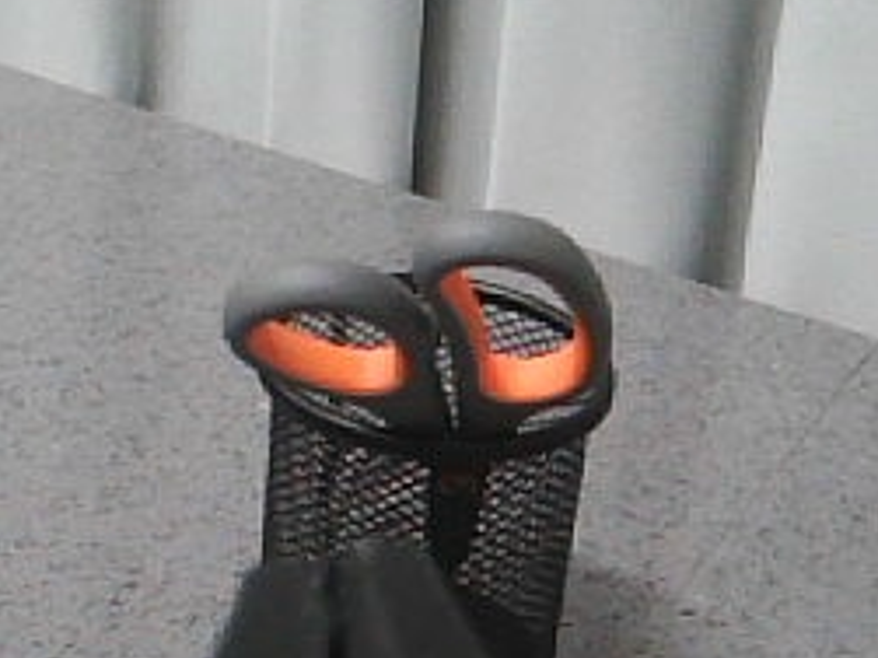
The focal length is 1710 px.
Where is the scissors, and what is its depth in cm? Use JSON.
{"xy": [355, 337], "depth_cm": 37.8}
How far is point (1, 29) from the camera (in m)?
0.860
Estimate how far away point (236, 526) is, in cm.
50.7
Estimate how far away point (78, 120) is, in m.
0.800
